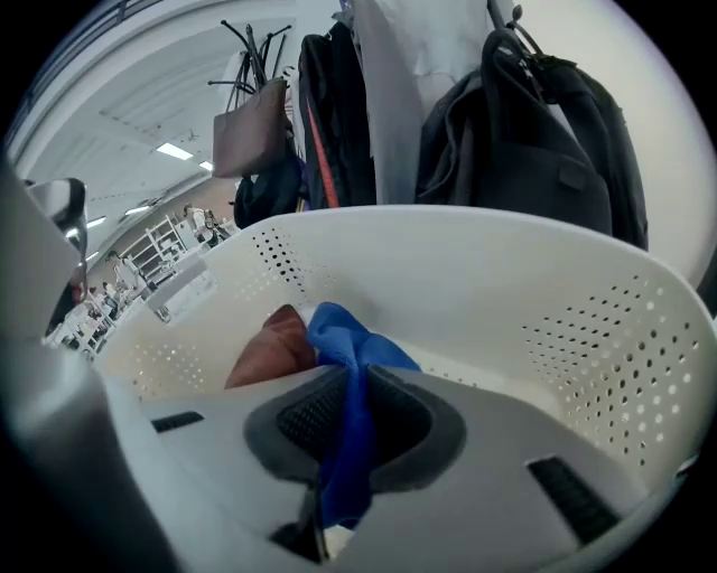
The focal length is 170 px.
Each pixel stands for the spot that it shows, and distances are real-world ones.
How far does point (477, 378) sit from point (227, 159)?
792 mm

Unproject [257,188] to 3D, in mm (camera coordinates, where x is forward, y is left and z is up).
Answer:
(473, 336, 318)

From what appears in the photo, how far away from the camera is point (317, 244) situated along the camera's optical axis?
15.5 cm

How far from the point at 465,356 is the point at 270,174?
646 mm

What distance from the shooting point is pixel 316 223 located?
137 mm

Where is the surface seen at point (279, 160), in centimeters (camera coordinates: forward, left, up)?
(42.5, 24.0, 37.8)

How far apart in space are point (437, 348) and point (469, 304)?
0.066 m

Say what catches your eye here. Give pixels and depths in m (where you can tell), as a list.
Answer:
- blue towel (350, 349)
- basket (505, 242): 0.065 m
- red-brown towel (269, 347): 0.135 m

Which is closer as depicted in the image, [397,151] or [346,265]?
[346,265]

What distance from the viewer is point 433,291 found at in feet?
0.366

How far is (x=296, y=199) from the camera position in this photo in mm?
518

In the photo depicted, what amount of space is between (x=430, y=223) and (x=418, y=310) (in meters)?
0.073

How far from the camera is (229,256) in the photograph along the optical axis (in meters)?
0.156

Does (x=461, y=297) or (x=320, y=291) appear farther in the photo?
(x=320, y=291)

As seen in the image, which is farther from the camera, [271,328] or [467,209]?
[271,328]

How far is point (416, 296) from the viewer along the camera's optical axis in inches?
4.87

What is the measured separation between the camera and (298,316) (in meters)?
0.213

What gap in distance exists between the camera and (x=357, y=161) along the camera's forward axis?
1.057 feet
